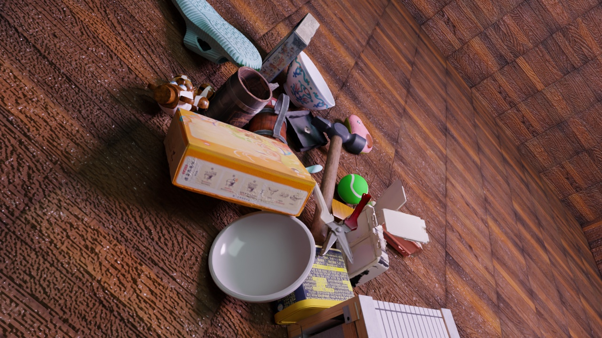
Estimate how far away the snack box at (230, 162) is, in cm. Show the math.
Edge pixels: (163, 142), (312, 192)
Physical span: about 23.2 cm
Apparent span = sqrt((312 - 163)^2 + (192 - 142)^2) = 157 px
Focal length: about 430 px
Depth = focal length * physical span / apparent span = 430 * 23.2 / 157 = 63.5 cm
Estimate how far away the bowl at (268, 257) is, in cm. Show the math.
Edge pixels: (208, 257), (314, 257)
Physical span: about 15.1 cm
Apparent span = 314 - 208 = 106 px
Depth = focal length * physical span / apparent span = 430 * 15.1 / 106 = 61.3 cm
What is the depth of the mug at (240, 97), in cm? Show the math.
Edge pixels: (260, 73), (216, 120)
Physical span: about 11.4 cm
Apparent span = sqrt((260 - 216)^2 + (120 - 73)^2) = 64 px
Depth = focal length * physical span / apparent span = 430 * 11.4 / 64 = 76.6 cm
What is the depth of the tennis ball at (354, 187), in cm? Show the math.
Edge pixels: (362, 177), (341, 199)
Physical span: about 6.7 cm
Apparent span = sqrt((362 - 341)^2 + (199 - 177)^2) = 30 px
Depth = focal length * physical span / apparent span = 430 * 6.7 / 30 = 96.0 cm
